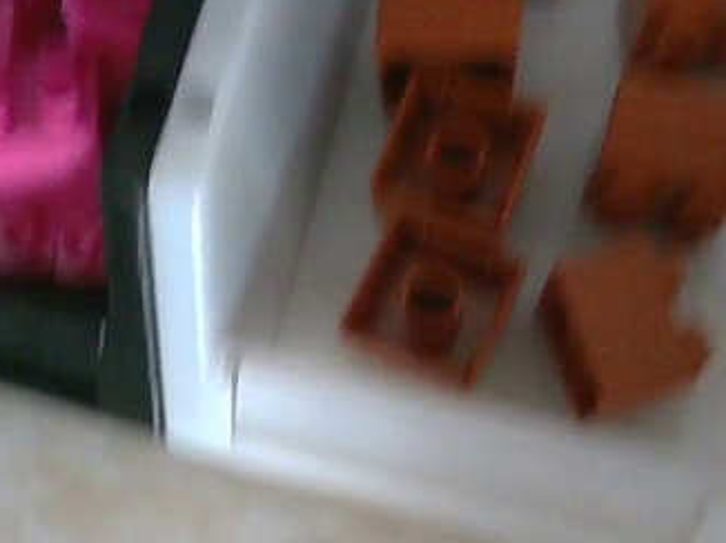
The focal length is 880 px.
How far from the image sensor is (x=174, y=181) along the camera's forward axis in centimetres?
14.7

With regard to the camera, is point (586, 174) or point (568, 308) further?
point (586, 174)

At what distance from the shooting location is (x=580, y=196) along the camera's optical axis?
8.65 inches

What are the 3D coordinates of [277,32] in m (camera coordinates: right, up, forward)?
(-0.016, 0.044, 0.166)

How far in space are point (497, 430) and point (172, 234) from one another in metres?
0.07

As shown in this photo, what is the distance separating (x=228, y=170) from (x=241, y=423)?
0.174ft

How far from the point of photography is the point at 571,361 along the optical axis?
0.622 ft

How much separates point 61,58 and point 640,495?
0.513ft

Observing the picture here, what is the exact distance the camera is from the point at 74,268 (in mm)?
207

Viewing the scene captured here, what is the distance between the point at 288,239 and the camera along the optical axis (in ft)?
0.67

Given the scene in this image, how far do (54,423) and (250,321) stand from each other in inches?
2.74

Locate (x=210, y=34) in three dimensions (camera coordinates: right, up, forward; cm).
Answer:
(-2.7, 4.1, 15.5)

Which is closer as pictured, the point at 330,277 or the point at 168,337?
the point at 168,337

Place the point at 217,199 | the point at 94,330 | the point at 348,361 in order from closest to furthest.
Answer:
the point at 217,199 → the point at 94,330 → the point at 348,361

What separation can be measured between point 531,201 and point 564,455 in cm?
7.7

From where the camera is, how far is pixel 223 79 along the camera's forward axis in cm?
15.2

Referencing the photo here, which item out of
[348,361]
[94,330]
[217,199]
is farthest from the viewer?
[348,361]

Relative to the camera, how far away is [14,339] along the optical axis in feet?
0.61

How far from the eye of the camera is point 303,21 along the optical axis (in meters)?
0.18

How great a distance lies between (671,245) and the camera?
0.21m

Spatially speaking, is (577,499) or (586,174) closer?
(577,499)

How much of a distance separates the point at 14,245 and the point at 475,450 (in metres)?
0.12

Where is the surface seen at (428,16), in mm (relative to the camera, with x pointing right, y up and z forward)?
(14, 57, 206)
